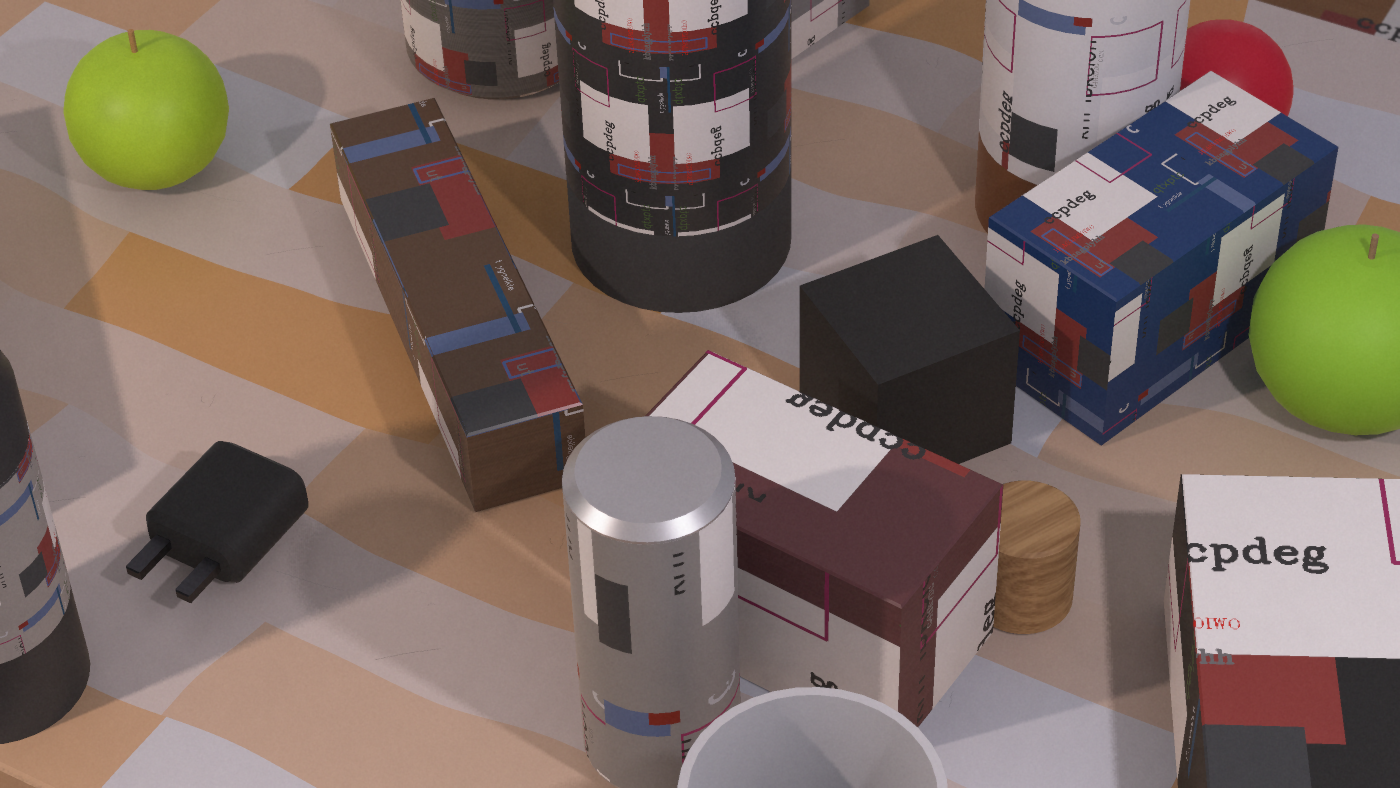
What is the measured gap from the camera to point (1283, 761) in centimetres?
89.4

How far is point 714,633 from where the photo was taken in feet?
3.021

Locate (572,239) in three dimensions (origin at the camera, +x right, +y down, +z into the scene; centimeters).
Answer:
(-5.0, -6.1, 115.6)

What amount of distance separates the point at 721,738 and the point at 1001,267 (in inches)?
10.76

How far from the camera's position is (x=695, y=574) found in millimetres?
895

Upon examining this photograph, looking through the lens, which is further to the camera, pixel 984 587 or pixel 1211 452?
pixel 1211 452

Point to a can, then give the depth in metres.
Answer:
[652,593], 0.895 metres

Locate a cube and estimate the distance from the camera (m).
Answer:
(913, 350), 1.037 m

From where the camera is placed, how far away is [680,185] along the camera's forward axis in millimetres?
1091

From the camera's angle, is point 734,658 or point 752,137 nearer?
point 734,658

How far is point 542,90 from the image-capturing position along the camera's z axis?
123.4cm

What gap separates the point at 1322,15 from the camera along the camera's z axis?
256.2 centimetres

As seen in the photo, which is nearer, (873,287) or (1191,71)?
(873,287)

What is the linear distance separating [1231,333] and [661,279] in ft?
0.713

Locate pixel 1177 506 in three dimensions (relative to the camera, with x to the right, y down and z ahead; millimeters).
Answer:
(161, 38, 989)

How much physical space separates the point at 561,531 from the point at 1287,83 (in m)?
0.349

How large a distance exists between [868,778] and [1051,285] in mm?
241

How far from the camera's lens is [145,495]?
3.529 ft

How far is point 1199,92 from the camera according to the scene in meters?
1.108
